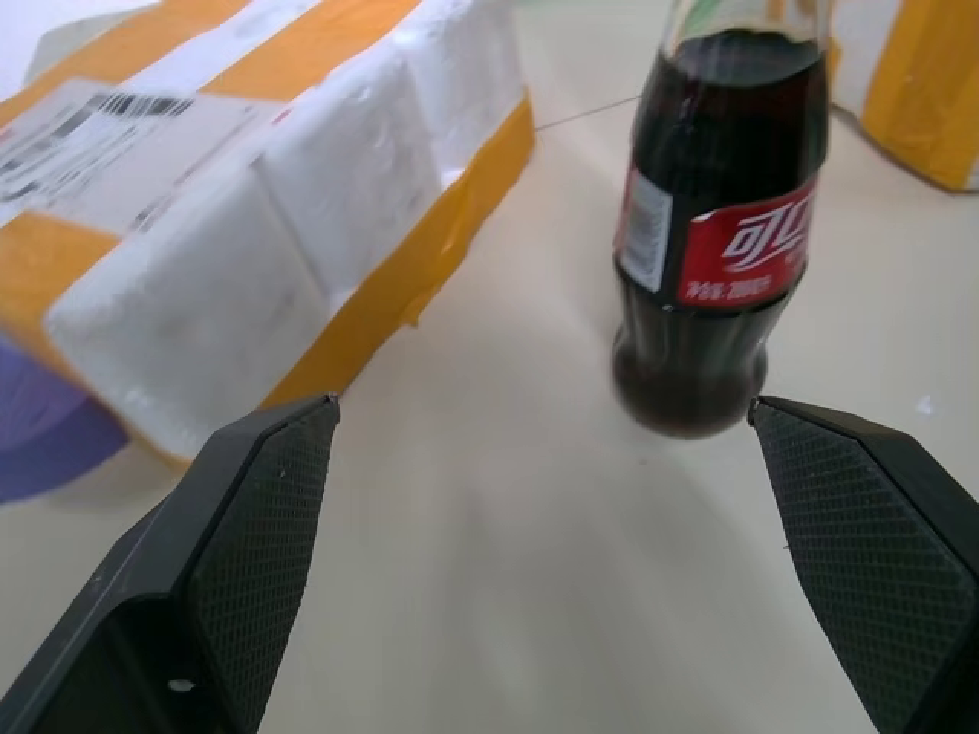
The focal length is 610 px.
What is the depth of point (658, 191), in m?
0.154
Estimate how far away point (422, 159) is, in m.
0.259
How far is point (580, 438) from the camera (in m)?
0.235
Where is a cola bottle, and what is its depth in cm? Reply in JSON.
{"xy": [731, 118], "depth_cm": 13.7}
